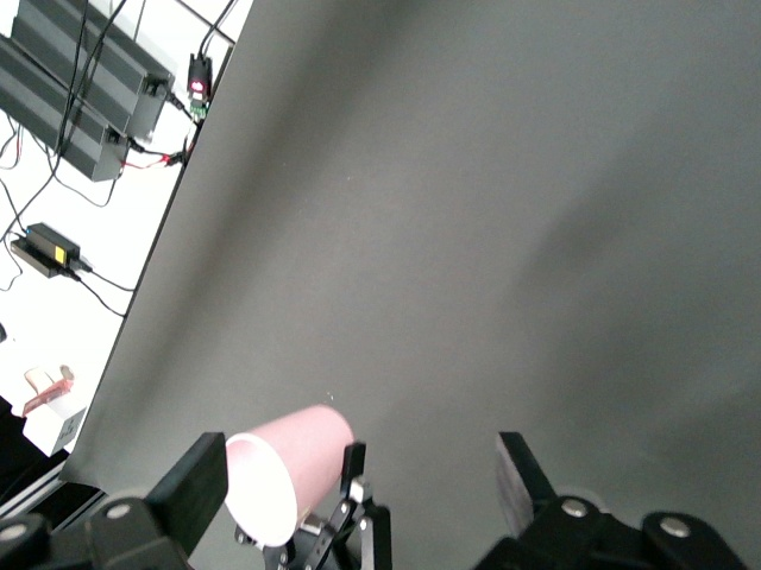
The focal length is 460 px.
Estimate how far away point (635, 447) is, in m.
0.674
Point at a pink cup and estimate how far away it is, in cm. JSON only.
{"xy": [283, 462], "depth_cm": 30.1}
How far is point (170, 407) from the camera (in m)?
0.992
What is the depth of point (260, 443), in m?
0.305
